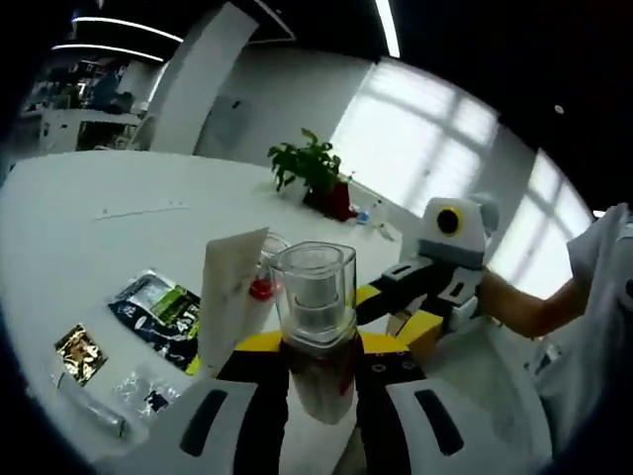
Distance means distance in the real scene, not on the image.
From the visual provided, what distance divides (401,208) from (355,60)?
6.797ft

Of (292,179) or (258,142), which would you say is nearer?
(292,179)

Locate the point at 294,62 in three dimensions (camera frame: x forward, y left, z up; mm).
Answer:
(2252, 387, 2548)

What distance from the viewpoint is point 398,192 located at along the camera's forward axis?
2229mm

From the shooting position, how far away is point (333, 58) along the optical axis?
6.855 ft

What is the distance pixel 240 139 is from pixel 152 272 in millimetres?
3011

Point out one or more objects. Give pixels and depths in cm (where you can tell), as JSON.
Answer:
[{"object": "red collar", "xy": [263, 282], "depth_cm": 18.3}, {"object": "white squeeze tube", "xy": [230, 297], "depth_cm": 14.2}, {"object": "square transparent cap", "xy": [316, 321]}]

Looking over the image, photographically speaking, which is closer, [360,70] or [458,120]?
[458,120]

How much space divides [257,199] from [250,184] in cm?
19.6

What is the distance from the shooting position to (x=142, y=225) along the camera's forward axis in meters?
0.32

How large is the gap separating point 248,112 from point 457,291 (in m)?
3.31

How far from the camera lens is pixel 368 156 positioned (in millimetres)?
2252

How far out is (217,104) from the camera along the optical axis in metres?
2.71

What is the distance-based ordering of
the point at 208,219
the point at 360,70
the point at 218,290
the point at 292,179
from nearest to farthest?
the point at 218,290 → the point at 208,219 → the point at 292,179 → the point at 360,70

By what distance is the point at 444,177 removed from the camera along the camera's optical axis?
6.613 feet

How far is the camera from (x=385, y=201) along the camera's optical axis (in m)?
2.28

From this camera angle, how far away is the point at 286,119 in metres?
2.44

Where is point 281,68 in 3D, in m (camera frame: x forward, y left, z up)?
(2.321, 0.583, 2.499)
